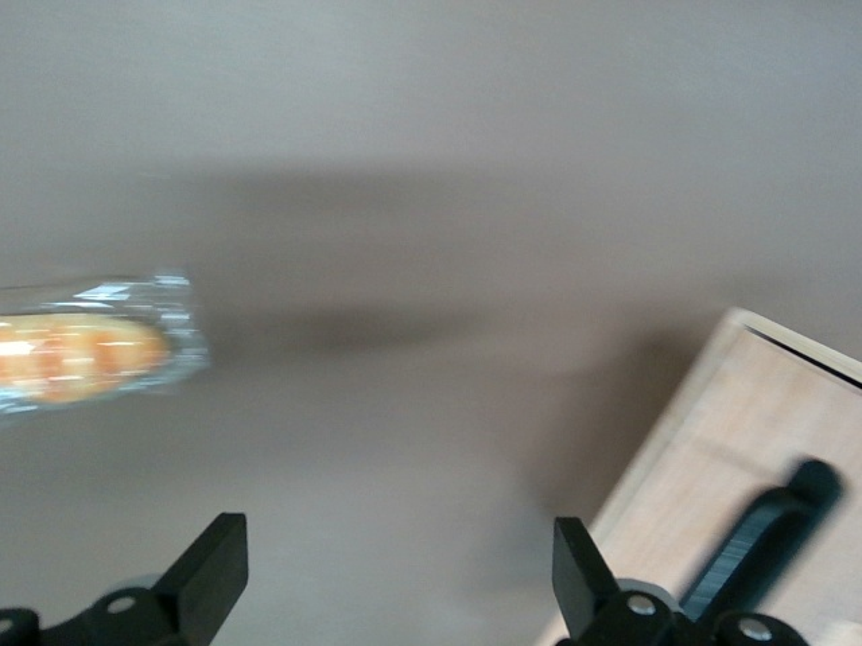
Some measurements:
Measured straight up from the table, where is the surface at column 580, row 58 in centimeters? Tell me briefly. Its height is 0.0 cm.
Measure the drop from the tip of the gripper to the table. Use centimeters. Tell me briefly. I'd estimate 27.9 cm.
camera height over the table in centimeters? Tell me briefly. The camera is at 40.7 cm.
